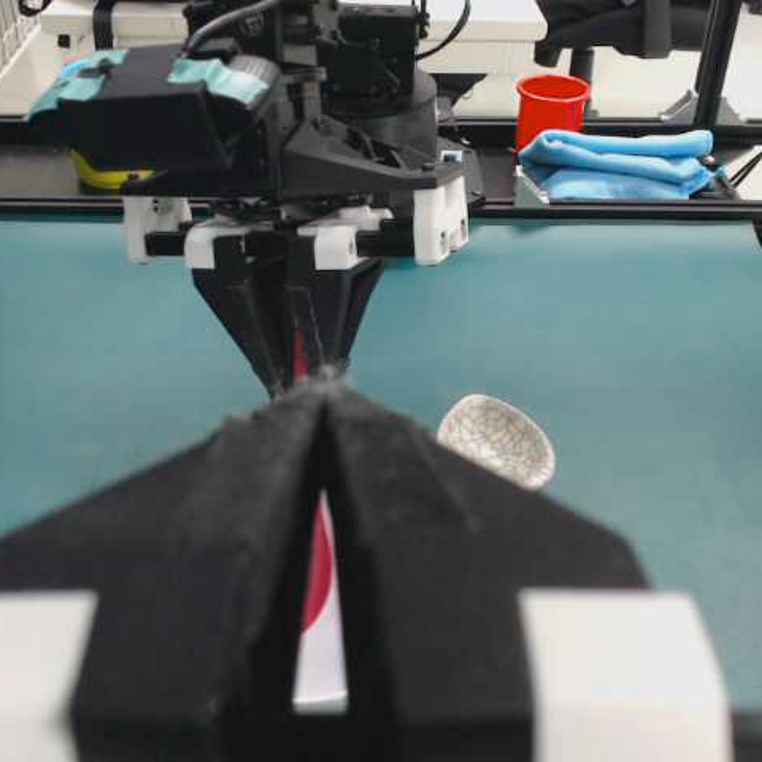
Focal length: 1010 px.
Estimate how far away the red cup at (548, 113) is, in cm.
87.4
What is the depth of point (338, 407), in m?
0.101
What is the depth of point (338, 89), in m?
0.608
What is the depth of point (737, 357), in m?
0.646
